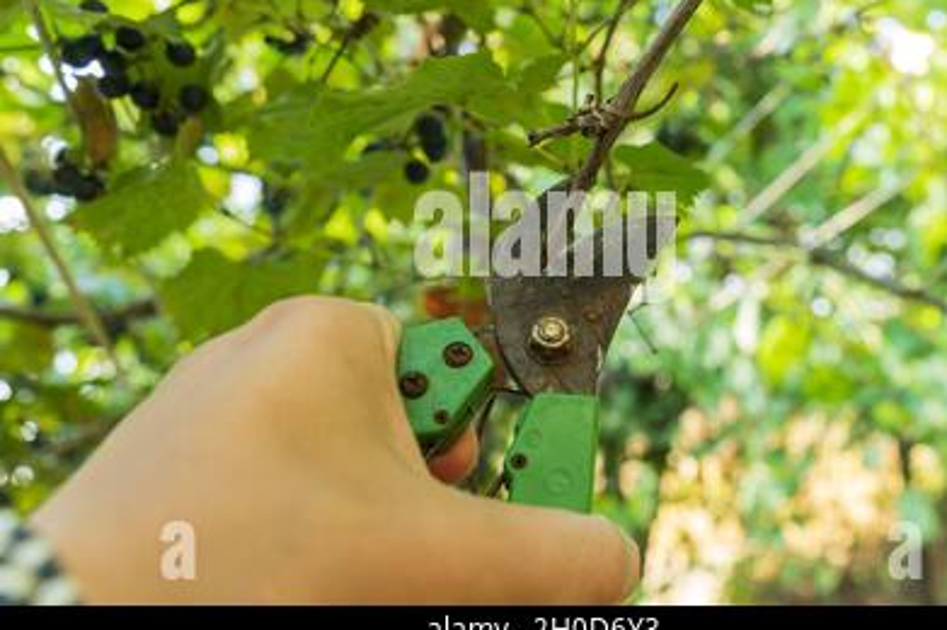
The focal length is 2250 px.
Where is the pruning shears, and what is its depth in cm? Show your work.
Location: (534, 364)
Opposite edges: (434, 451), (645, 219)
Apparent span = √((645 − 434)² + (451 − 219)²) = 314 px
Physical span ≈ 8.9 cm
Depth = focal length × physical span / apparent span = 2250 × 8.9 / 314 = 63.8 cm
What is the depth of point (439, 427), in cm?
60.5
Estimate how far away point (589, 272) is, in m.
0.669
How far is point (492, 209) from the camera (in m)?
0.919
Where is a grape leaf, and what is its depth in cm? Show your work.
Location: (381, 110)
Opposite edges: (250, 139), (538, 93)
Apparent span = √((538 − 250)² + (139 − 93)²) = 292 px
Physical span ≈ 9.9 cm
Depth = focal length × physical span / apparent span = 2250 × 9.9 / 292 = 76.3 cm
